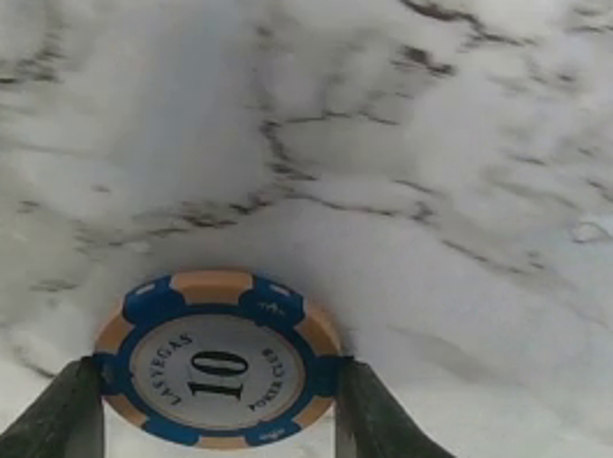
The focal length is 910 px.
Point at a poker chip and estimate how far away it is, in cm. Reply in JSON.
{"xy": [213, 359], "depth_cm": 14.6}
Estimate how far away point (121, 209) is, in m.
0.13
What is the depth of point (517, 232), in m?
0.13
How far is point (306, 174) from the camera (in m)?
0.13
